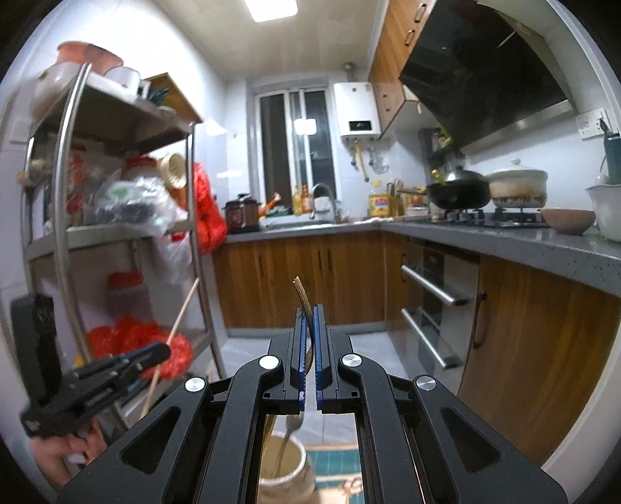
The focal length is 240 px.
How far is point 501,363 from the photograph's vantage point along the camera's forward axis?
351 millimetres

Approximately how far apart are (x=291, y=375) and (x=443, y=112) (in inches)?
57.52

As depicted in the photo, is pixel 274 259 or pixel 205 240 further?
pixel 274 259

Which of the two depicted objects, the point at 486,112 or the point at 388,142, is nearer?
the point at 486,112

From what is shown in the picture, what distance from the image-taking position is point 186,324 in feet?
3.98

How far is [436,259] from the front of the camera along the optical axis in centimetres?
73.9

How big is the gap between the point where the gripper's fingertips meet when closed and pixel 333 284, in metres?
1.49

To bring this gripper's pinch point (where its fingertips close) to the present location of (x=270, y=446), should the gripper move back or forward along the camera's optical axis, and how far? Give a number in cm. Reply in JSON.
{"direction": "forward", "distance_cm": 9.1}

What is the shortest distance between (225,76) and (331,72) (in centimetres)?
105.6

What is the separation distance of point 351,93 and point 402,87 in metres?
0.76

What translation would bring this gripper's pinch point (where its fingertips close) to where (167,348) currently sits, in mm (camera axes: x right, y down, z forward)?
(-140, 53, 59)

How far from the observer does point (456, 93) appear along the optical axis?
800 millimetres

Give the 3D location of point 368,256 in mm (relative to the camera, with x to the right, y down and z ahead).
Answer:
(384, 4, 1557)

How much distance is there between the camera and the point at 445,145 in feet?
3.99

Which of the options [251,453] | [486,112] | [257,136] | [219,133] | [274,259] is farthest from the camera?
[257,136]

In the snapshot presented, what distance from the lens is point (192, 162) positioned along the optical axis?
2.503ft

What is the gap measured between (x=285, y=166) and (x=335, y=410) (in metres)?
2.30

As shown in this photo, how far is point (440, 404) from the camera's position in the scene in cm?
5.3

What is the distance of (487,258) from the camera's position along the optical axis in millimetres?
434

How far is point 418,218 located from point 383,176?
0.80 m

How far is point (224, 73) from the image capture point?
172.3cm

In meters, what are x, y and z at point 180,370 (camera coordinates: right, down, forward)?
(-0.385, 0.337, 0.568)

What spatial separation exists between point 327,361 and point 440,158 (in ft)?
6.05

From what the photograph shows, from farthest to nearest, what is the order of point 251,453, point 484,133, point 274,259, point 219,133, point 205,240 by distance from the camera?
point 219,133 → point 274,259 → point 205,240 → point 484,133 → point 251,453

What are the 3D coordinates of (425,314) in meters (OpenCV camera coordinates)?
(0.453, 0.229, 0.849)

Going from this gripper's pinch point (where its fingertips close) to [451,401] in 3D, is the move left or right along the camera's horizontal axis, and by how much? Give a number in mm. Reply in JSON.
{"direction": "right", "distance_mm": 42}
